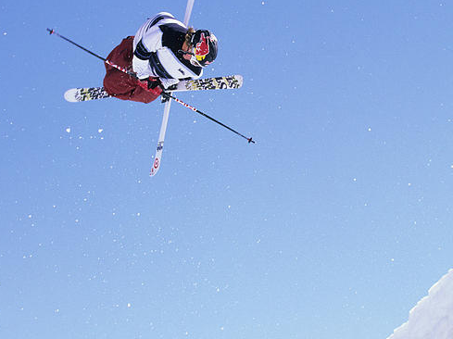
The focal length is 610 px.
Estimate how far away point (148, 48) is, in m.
4.44
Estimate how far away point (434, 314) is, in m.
1.44
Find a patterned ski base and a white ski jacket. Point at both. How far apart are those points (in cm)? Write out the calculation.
Patterned ski base: pixel (180, 87), depth ≈ 489.4 cm
White ski jacket: pixel (162, 51), depth ≈ 441.2 cm
Offset in the image plane ≈ 24.8 cm
Depth offset = 489.4 - 441.2 = 48.2 cm
Total distance = sqrt(offset in the image plane^2 + depth offset^2) = sqrt(24.8^2 + 48.2^2) = 54.2 cm
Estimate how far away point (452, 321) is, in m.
1.42
